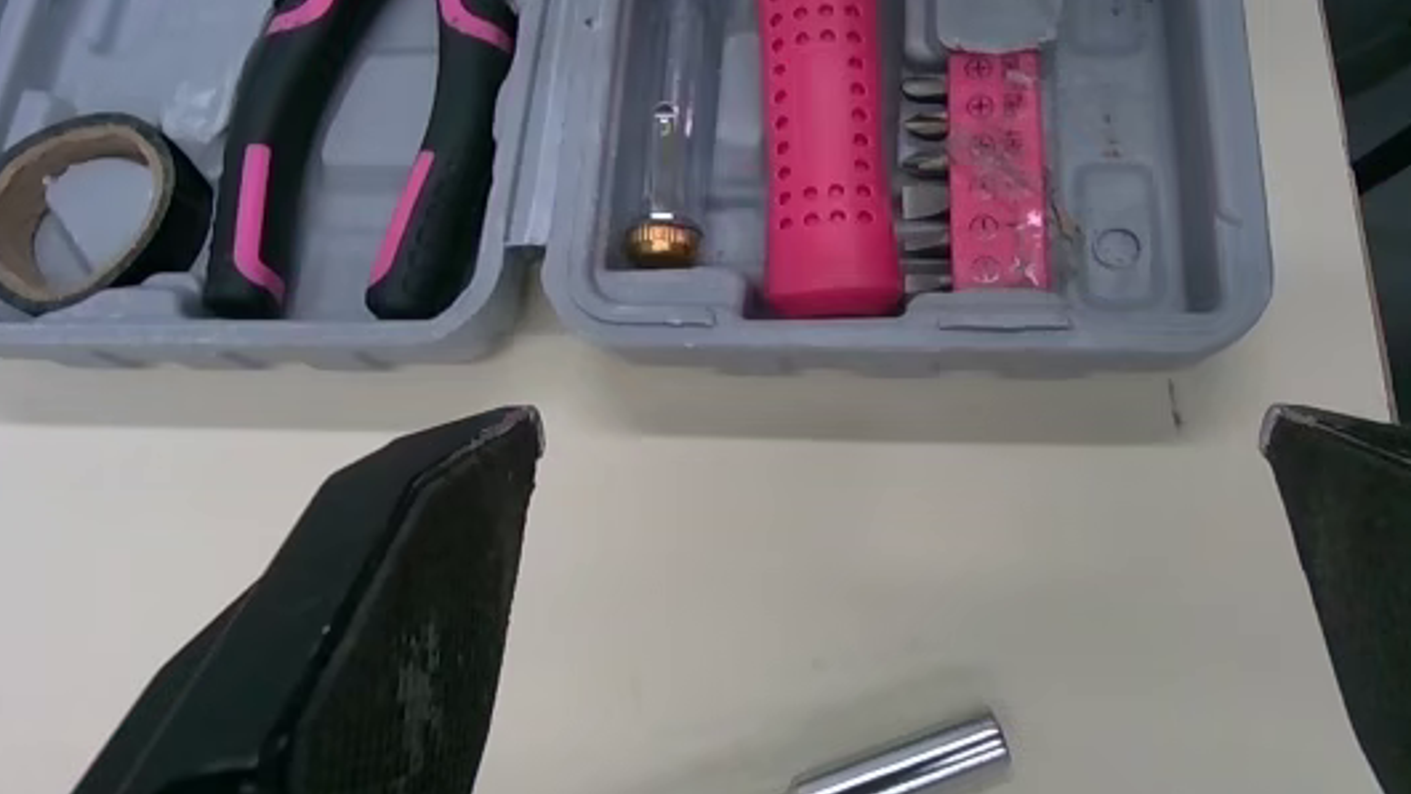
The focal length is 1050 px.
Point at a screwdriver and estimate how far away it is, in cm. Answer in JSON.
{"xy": [831, 267], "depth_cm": 17.8}
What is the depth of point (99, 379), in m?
0.204
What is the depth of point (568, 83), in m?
0.194
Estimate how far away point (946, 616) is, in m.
0.179
